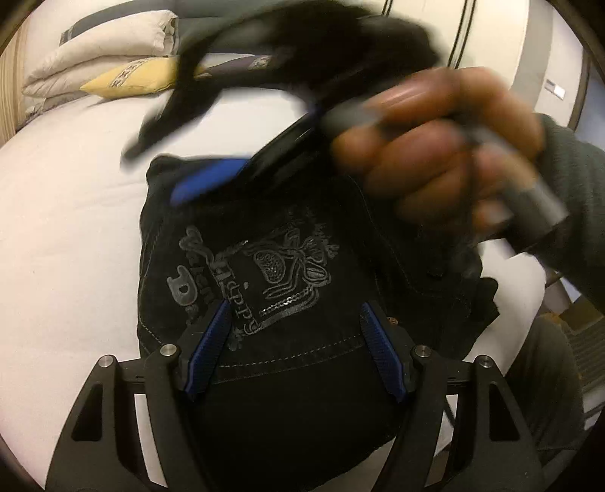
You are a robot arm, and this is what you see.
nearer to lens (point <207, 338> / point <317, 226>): Point <207, 338>
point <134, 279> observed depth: 16.0 centimeters
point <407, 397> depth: 5.8 centimeters
